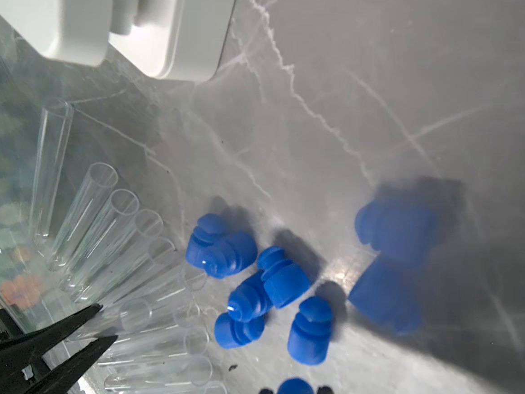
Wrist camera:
The z-distance from the camera to the blue stopper at (313, 321) is 4 inches.
